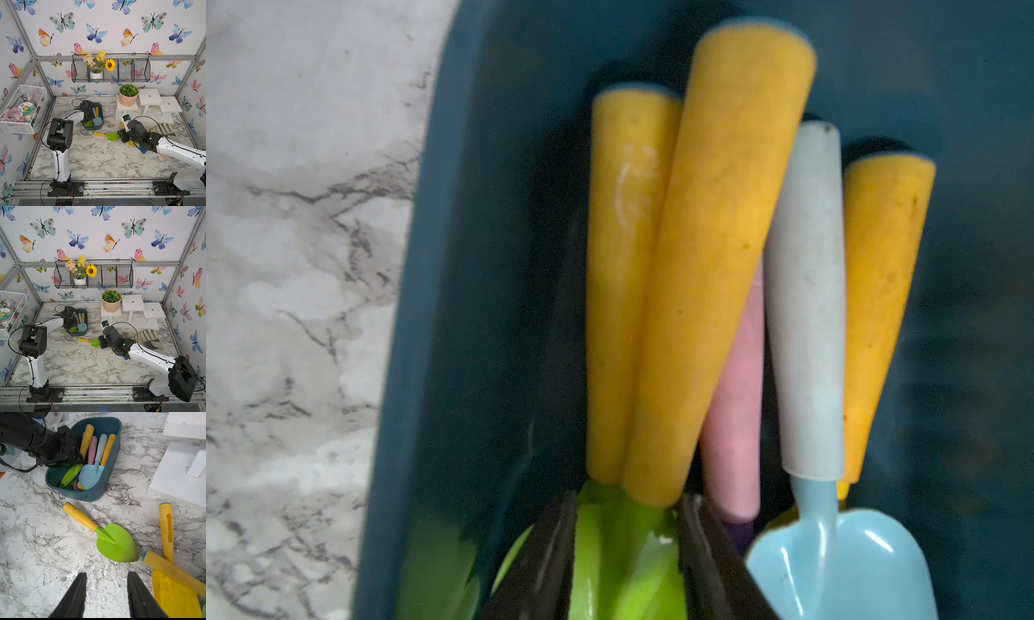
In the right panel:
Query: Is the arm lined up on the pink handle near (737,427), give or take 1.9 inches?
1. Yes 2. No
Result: 1
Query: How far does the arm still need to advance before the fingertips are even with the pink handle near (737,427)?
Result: 1.4 centimeters.
